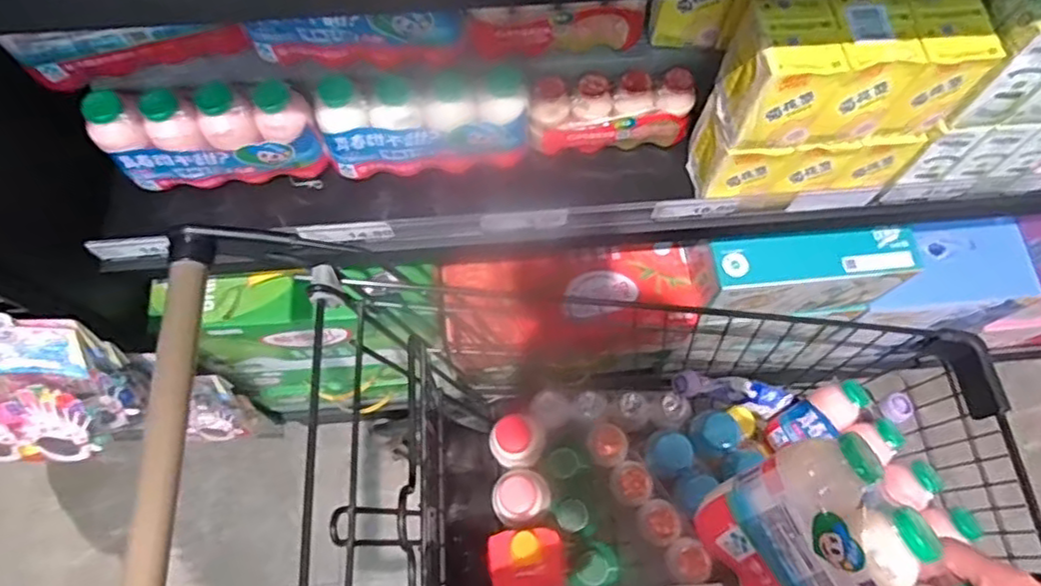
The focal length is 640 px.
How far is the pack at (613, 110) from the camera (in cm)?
69.3
